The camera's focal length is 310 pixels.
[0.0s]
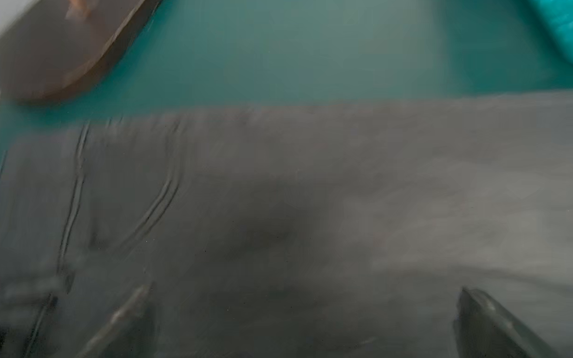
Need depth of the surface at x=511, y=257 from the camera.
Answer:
0.173 m
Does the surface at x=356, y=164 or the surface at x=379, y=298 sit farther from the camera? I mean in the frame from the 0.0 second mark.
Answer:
the surface at x=356, y=164
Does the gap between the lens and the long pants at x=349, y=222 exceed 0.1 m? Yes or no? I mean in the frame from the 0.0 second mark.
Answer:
yes
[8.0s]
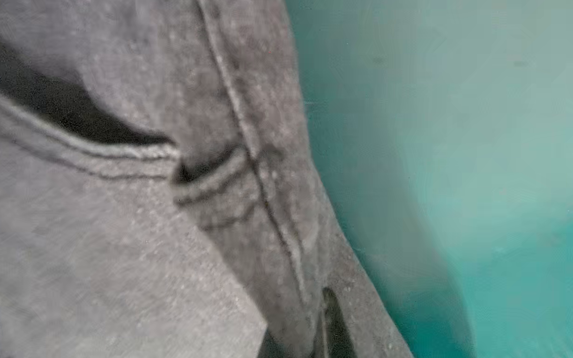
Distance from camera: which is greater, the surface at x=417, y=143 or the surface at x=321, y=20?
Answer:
the surface at x=417, y=143
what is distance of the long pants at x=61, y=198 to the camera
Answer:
0.107 m
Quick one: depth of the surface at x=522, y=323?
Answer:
0.174 m
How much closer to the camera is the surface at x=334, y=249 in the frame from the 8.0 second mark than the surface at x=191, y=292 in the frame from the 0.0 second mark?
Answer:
0.060 m
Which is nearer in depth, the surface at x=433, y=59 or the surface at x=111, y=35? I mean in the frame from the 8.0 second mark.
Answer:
the surface at x=111, y=35
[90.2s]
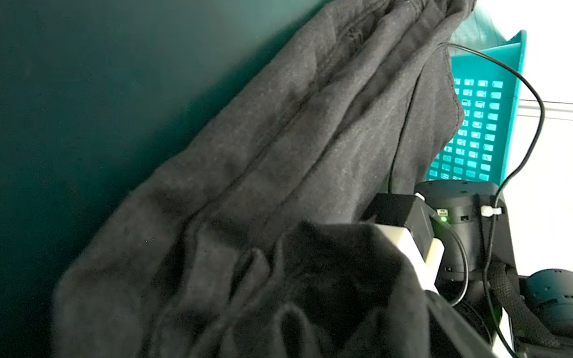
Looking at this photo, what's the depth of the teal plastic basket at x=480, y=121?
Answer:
0.329 m
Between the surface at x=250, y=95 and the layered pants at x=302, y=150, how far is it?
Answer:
0.026 m
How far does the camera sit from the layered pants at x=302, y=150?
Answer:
0.113 m
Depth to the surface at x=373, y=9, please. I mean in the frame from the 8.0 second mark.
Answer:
0.100 m
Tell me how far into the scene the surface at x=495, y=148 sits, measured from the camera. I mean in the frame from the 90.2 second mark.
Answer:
0.323 m
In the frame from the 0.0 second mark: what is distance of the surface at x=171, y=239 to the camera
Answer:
0.214 m
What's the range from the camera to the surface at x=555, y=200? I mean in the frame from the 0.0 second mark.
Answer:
0.181 m
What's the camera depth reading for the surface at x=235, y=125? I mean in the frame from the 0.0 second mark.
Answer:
0.244 m
